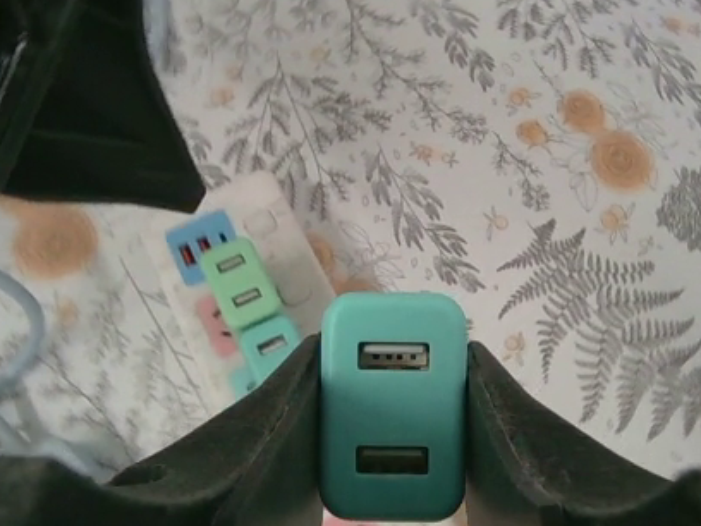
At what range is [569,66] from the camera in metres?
0.438

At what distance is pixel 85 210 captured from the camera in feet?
1.324

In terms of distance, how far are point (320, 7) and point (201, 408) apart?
26.9 centimetres

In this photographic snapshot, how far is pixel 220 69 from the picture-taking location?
1.433 ft

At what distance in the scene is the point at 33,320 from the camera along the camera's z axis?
13.80 inches

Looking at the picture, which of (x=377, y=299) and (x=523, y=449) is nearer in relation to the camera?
(x=523, y=449)

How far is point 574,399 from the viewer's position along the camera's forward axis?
0.362 metres

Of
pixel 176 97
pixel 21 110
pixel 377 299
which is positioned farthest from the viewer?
pixel 176 97

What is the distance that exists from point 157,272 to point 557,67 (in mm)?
283

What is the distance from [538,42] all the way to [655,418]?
252 mm

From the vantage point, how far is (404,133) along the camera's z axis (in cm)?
42.1

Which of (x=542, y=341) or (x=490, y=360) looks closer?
(x=490, y=360)

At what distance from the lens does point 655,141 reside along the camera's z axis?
0.418 metres

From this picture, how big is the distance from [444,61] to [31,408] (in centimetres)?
31.7

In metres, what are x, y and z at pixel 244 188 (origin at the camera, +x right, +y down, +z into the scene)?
(-0.057, -0.041, 0.374)

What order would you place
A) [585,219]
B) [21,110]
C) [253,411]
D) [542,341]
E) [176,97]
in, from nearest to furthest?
1. [253,411]
2. [21,110]
3. [542,341]
4. [585,219]
5. [176,97]

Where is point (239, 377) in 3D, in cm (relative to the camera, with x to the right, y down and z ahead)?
(-5.4, 5.6, 33.8)

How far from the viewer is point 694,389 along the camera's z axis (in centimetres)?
36.3

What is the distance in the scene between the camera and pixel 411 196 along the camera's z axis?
0.405m

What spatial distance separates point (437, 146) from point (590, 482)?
0.361 meters

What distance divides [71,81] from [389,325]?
0.145 metres

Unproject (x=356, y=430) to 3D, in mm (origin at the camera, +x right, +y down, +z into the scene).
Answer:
(1, 29, 118)

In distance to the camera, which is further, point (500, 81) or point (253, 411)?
point (500, 81)
